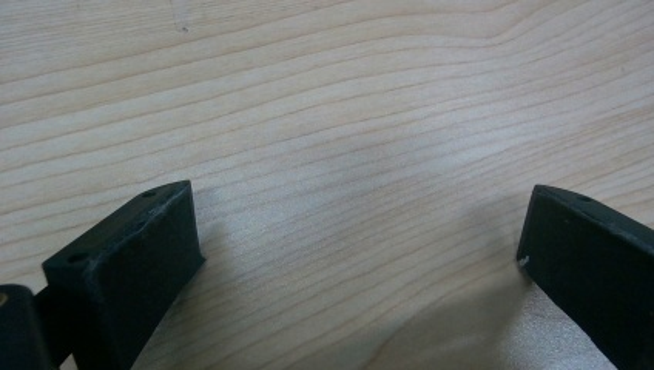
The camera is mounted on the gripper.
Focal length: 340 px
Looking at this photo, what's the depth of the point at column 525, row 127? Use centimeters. Roughly 14.2 cm from the viewpoint.
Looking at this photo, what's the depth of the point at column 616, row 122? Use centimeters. Roughly 14.5 cm from the viewpoint.
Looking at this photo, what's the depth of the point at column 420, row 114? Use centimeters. Roughly 14.2 cm from the viewpoint.
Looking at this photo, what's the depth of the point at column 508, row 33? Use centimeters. Roughly 15.7 cm from the viewpoint.
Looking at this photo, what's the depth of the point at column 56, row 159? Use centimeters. Roughly 12.9 cm from the viewpoint.
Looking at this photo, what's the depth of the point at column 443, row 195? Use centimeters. Roughly 13.1 cm from the viewpoint.
